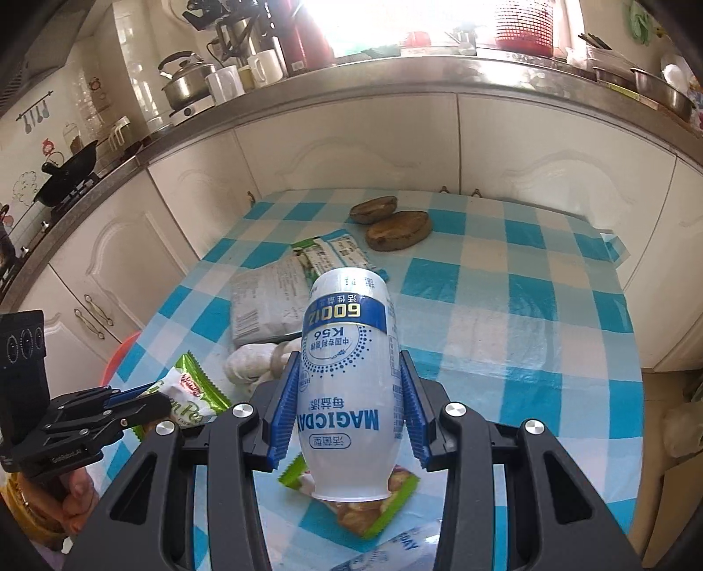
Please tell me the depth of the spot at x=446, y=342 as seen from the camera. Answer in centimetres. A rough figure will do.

Roughly 22 cm.

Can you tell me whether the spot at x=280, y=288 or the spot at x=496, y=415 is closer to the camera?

the spot at x=496, y=415

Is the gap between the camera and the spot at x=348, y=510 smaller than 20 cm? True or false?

True

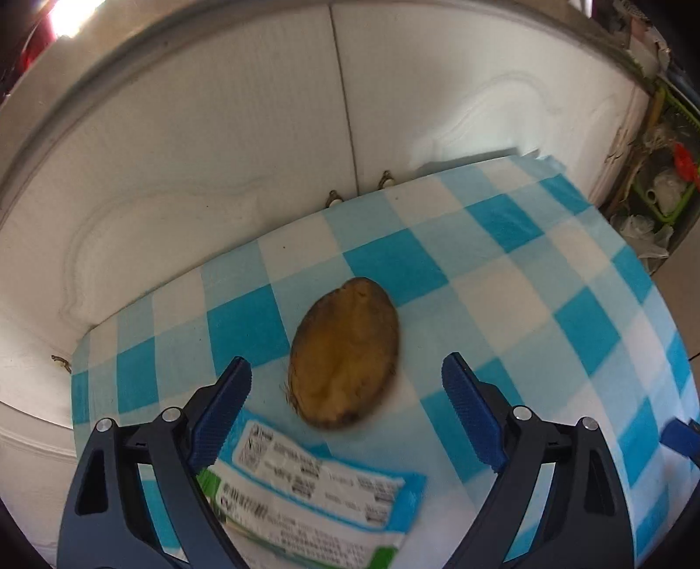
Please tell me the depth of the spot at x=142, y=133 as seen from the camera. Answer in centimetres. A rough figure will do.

Roughly 11 cm.

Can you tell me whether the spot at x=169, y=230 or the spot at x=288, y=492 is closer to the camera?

the spot at x=288, y=492

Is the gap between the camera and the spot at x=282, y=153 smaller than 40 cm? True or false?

True

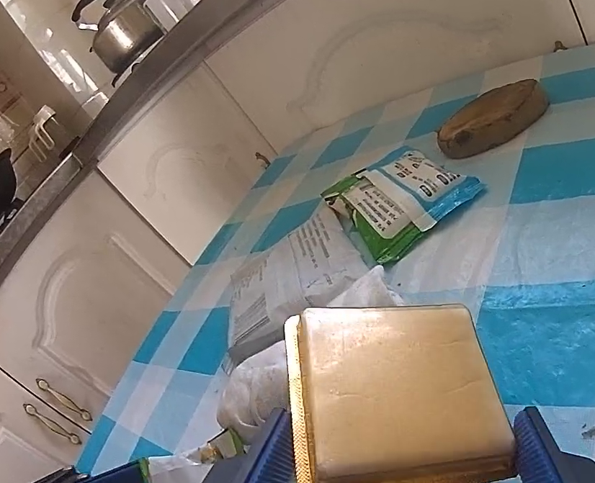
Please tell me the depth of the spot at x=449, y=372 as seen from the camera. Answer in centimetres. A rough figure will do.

Roughly 11 cm.

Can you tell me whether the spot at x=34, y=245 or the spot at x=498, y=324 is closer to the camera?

the spot at x=498, y=324

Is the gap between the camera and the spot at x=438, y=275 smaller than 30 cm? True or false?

True

